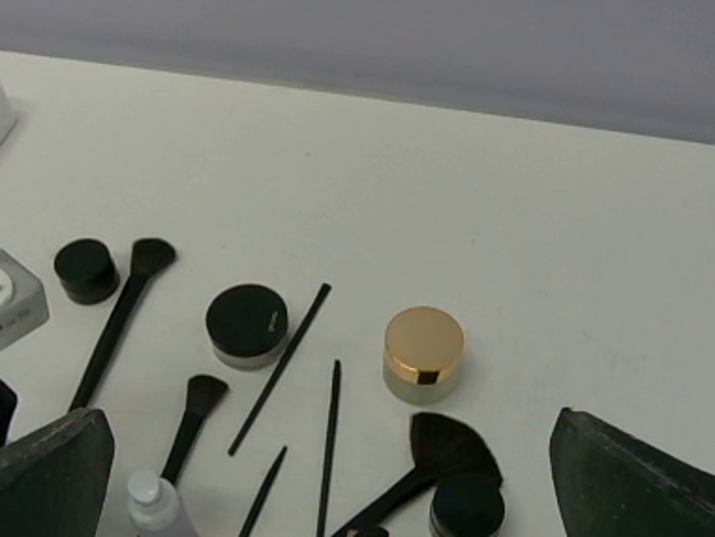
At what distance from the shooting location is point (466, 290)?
0.595 meters

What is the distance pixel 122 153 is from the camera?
69.6cm

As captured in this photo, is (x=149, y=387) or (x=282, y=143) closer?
(x=149, y=387)

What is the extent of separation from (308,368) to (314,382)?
12mm

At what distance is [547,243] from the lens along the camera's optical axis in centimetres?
62.7

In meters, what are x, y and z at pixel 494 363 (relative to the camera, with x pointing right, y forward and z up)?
(0.102, 0.553, -0.071)

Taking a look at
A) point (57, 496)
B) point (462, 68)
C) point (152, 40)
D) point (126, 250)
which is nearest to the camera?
point (57, 496)

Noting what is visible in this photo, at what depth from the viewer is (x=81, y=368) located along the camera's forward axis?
54.7 cm

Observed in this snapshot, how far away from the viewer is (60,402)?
0.530 meters

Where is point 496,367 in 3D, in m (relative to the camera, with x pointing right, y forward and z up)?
(0.103, 0.551, -0.074)

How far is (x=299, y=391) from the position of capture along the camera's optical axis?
0.537 meters

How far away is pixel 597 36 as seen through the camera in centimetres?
67.6

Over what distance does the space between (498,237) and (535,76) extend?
18.8cm

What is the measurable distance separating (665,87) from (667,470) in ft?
2.201

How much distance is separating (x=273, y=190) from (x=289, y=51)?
0.177 meters

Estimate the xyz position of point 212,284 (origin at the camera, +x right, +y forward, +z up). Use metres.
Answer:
(-0.118, 0.599, -0.013)

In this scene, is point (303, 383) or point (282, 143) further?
point (282, 143)

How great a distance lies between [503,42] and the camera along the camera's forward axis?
0.700 meters

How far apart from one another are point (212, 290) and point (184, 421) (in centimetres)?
12.1

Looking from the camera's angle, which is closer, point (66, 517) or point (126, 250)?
point (66, 517)

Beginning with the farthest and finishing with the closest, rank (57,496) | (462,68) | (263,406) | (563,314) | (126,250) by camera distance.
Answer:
(462,68) > (126,250) > (563,314) > (263,406) > (57,496)

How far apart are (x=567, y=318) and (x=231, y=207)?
297 millimetres

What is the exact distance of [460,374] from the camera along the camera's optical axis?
54.7 centimetres
